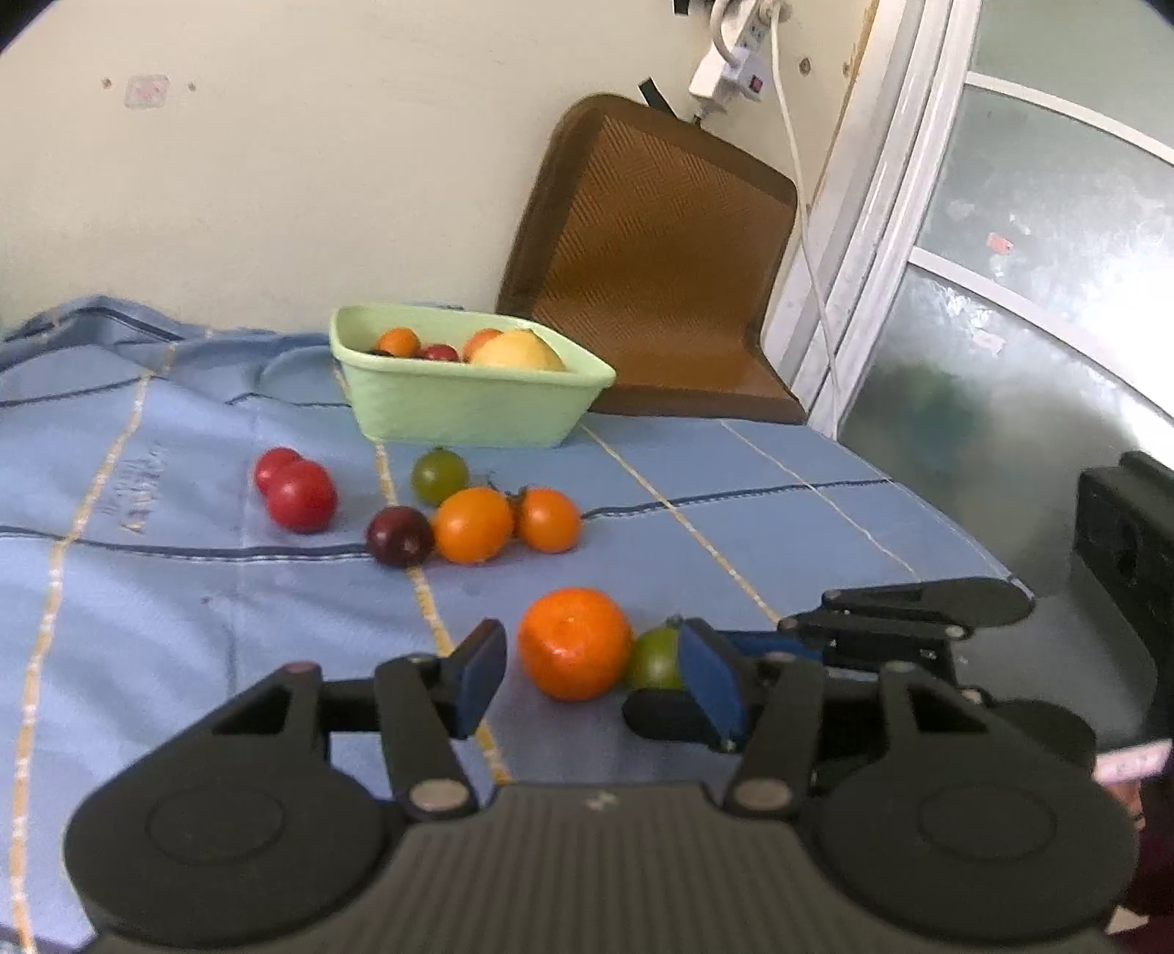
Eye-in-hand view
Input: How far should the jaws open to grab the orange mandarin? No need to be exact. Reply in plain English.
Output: A gripper closing on the orange mandarin needs an opening of about 38 mm.
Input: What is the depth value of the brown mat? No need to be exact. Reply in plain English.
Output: The distance from the camera to the brown mat is 504 mm.
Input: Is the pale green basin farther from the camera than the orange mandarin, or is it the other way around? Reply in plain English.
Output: For the pale green basin versus the orange mandarin, the deeper object is the pale green basin.
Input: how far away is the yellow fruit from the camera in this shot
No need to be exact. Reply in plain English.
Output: The yellow fruit has a depth from the camera of 315 mm.
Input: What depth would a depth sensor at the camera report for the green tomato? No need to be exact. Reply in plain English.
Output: The green tomato sits 173 mm from the camera.
